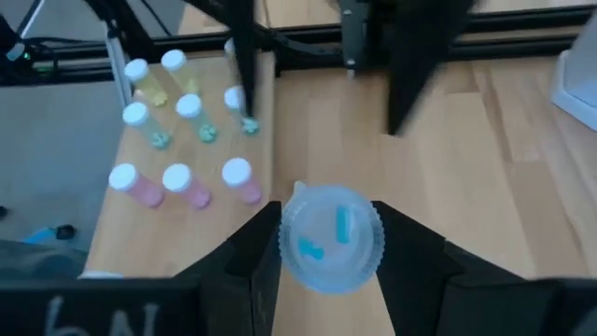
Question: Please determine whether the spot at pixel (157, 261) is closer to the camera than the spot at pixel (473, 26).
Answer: Yes

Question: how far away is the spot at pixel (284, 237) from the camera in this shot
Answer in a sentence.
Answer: The estimated depth of the spot at pixel (284, 237) from the camera is 8.6 cm.

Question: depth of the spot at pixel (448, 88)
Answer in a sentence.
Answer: The camera is separated from the spot at pixel (448, 88) by 42.2 cm.

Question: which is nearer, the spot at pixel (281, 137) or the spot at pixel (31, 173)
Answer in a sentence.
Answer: Looking at the spot at pixel (281, 137) and the spot at pixel (31, 173), the camera sits closer to the spot at pixel (281, 137).

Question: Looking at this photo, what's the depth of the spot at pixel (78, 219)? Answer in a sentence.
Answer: The distance between the lens and the spot at pixel (78, 219) is 134.3 cm.

